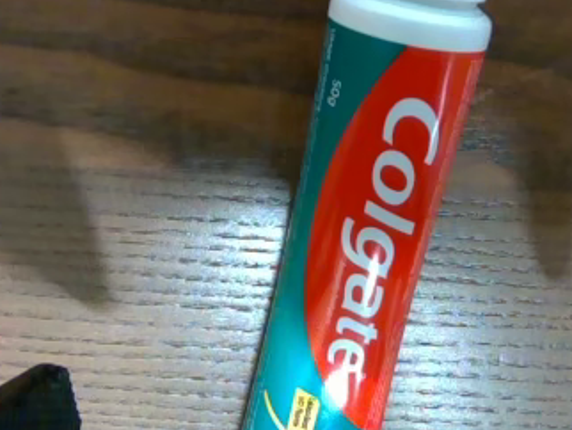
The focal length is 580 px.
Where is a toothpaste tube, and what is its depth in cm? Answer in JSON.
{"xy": [411, 27], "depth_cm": 6.9}
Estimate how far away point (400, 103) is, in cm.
7.2
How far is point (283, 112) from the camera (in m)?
0.094
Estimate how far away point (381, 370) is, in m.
0.095
